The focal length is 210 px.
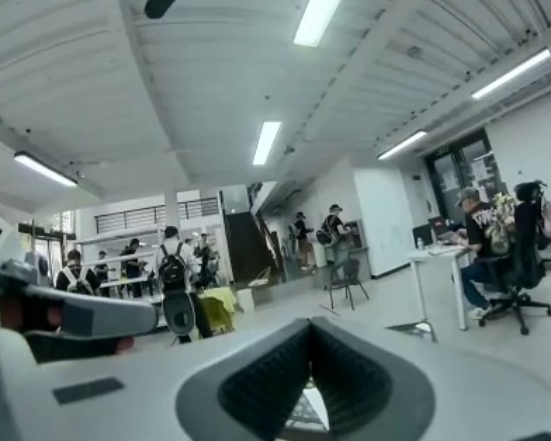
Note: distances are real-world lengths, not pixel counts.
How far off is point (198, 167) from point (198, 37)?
109.14 inches

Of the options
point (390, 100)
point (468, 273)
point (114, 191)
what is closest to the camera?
point (468, 273)

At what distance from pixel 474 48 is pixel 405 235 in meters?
3.76

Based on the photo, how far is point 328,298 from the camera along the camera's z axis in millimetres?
3632

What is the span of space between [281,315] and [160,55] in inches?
144.60

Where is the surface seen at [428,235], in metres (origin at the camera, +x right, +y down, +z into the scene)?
(1.672, 0.179, 1.967)

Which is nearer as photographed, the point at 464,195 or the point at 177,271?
the point at 464,195

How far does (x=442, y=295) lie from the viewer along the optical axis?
2.15 metres

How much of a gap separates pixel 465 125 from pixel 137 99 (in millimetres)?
5454

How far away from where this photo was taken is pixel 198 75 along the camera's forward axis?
5.898 feet

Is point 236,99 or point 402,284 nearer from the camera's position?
point 236,99

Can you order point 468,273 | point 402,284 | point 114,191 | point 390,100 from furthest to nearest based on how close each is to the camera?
point 114,191, point 402,284, point 390,100, point 468,273

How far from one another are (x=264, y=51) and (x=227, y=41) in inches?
14.19

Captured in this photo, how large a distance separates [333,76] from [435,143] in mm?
3494

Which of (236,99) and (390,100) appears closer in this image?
(236,99)

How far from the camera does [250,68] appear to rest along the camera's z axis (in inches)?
71.68

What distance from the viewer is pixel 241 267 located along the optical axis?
6.25 metres

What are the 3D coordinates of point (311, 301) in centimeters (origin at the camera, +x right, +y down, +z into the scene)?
(62.5, 148.1, 368.9)

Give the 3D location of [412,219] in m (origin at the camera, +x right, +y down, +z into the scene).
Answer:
(3.169, 0.004, 4.282)

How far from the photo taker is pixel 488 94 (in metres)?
2.10

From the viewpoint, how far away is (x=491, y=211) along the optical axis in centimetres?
127.4

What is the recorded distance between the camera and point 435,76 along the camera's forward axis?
1970mm

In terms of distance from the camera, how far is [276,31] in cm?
142.1
